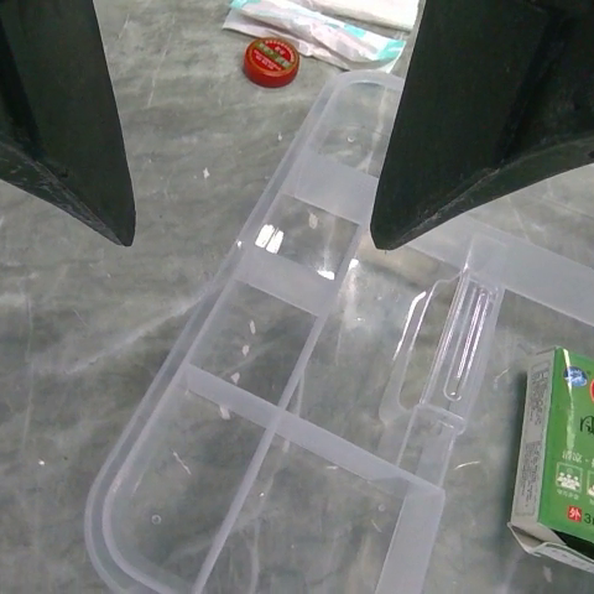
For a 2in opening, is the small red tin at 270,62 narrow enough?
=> yes
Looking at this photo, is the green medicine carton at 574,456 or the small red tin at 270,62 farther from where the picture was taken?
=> It's the small red tin.
